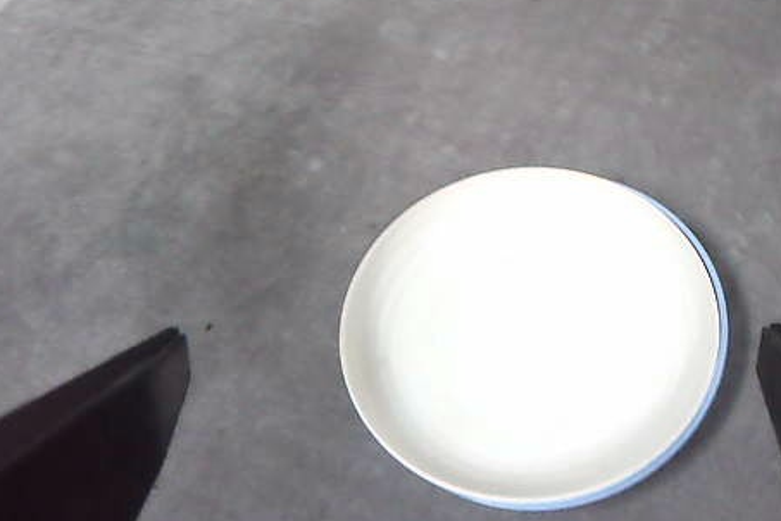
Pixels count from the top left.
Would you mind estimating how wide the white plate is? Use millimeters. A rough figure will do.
209

